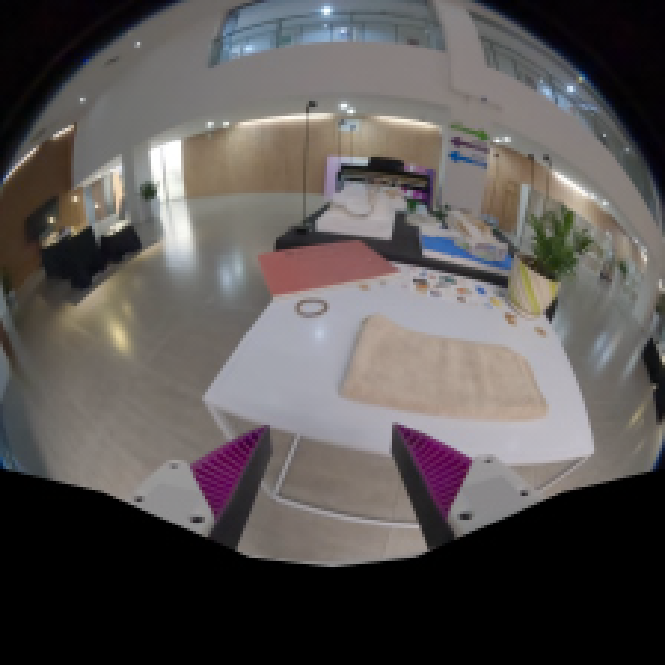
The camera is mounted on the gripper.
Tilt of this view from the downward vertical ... 49°
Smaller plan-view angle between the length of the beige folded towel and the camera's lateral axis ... 15°
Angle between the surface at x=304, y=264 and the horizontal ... 1°
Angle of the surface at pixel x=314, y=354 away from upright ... 90°
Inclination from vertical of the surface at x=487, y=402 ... 88°
